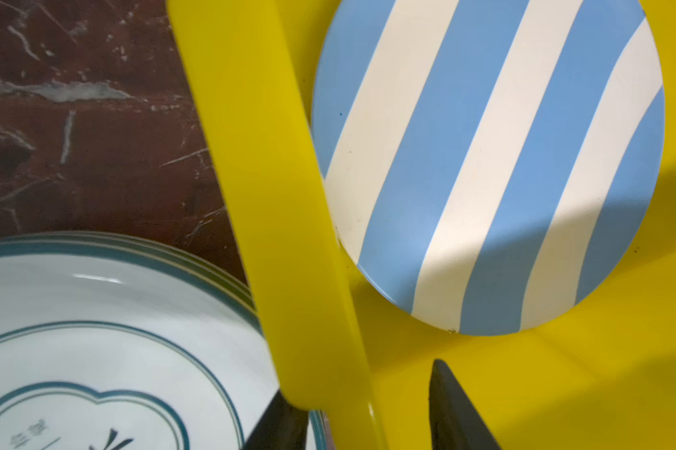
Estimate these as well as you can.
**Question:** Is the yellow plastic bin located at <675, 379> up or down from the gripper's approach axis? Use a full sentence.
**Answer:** In the end effector's frame, pointing straight at the yellow plastic bin located at <675, 379> requires the gripper to move down.

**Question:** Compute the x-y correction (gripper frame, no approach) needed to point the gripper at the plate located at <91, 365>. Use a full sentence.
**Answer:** To line the gripper up with the plate located at <91, 365> in its own frame, it should move 11.2 centimeters to the left and 3.1 centimeters down.

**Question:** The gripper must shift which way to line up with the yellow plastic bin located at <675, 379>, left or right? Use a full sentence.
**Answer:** To reach the yellow plastic bin located at <675, 379>, the hand has to go right.

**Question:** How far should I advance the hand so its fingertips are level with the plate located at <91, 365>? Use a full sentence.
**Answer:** Counting only the direction the gripper points, the plate located at <91, 365> is ahead of the jaw tips by 2.8 centimeters.

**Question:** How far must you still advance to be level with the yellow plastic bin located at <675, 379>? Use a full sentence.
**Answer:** Ignoring sideways offset, the yellow plastic bin located at <675, 379> is ahead of the fingertips along the tool axis by 2.1 centimeters.

